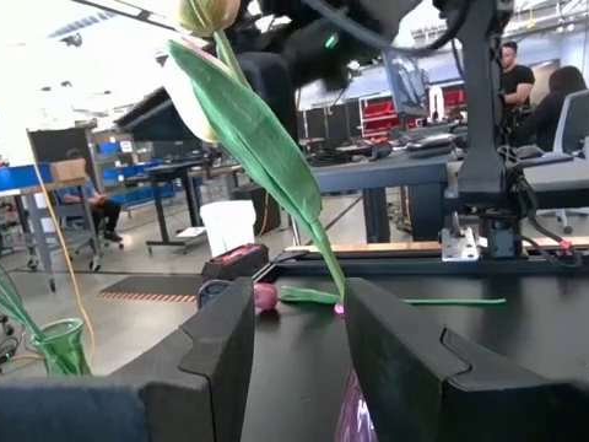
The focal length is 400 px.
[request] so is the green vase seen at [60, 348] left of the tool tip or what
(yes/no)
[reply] yes
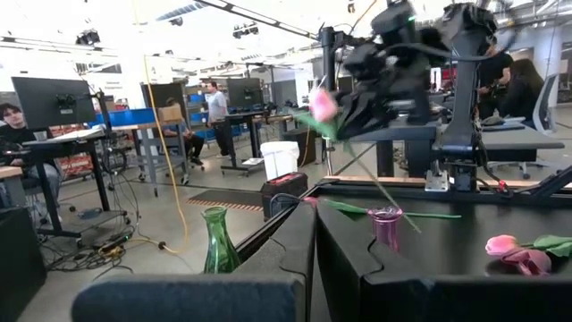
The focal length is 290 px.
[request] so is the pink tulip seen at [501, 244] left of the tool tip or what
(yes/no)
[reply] no
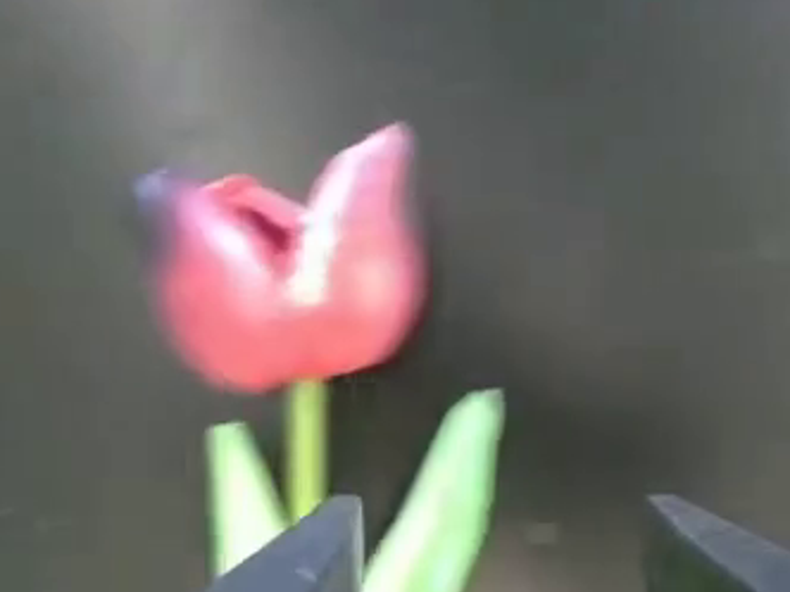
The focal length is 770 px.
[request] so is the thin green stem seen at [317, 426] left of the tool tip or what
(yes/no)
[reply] yes
